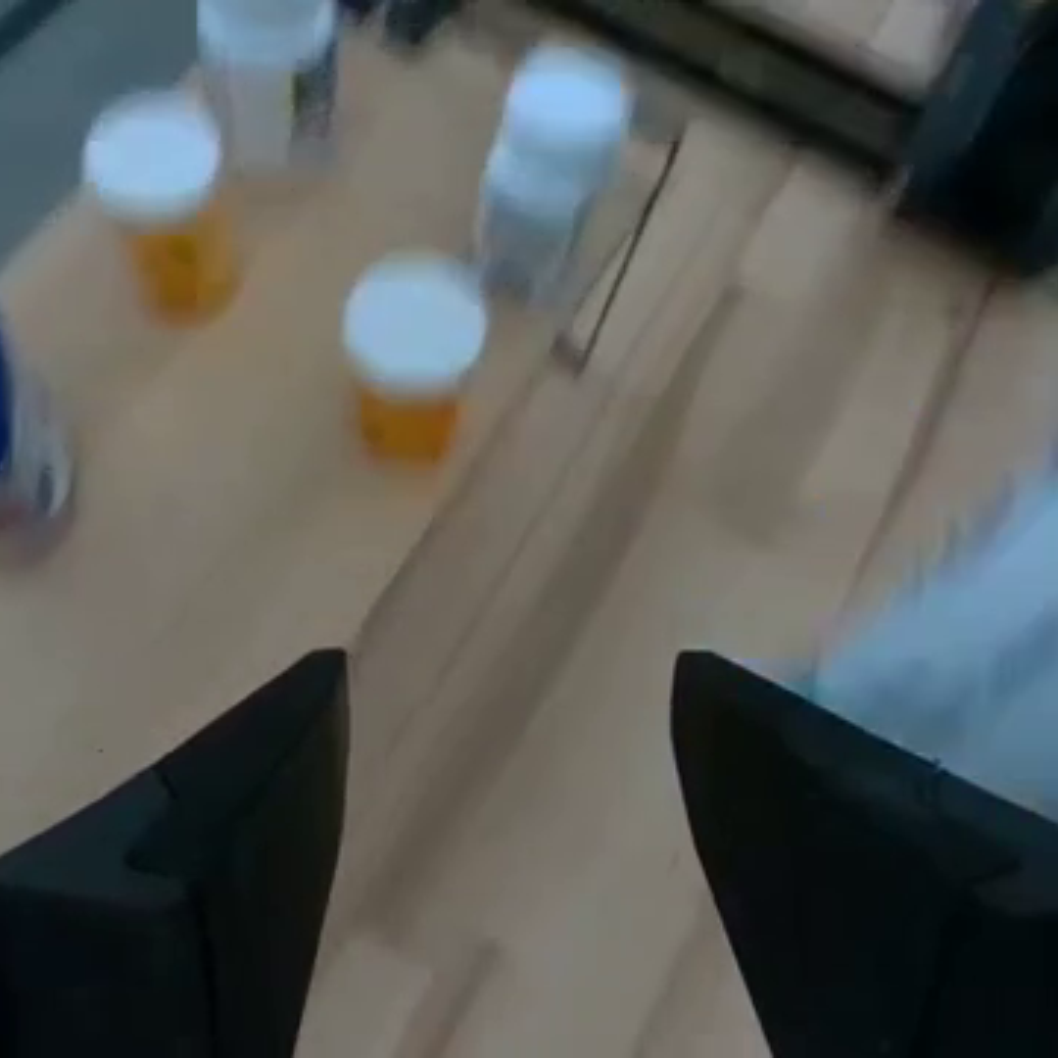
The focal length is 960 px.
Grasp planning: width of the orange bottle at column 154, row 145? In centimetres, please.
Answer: 3.5
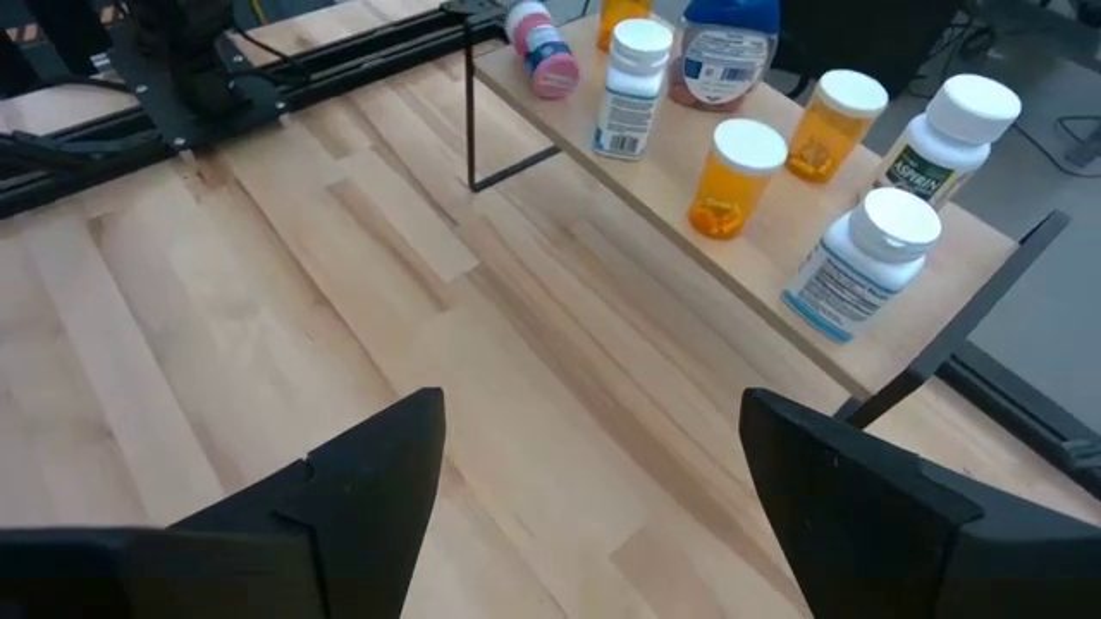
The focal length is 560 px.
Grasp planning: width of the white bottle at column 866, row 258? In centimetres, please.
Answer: 4.7
